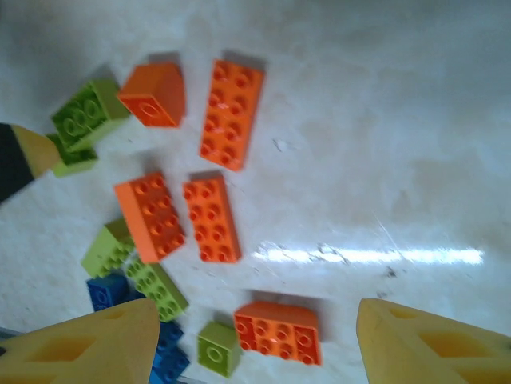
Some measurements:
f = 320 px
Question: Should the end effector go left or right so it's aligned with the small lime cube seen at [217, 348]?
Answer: Left, no doubt.

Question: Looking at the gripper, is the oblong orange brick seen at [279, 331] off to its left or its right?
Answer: Right!

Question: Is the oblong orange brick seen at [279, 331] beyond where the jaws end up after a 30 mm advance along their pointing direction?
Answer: yes

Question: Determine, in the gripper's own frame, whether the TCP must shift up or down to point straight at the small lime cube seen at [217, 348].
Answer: It's down in the gripper's frame.

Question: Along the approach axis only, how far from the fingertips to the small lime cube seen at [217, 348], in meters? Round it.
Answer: 0.10 m from the fingertips.

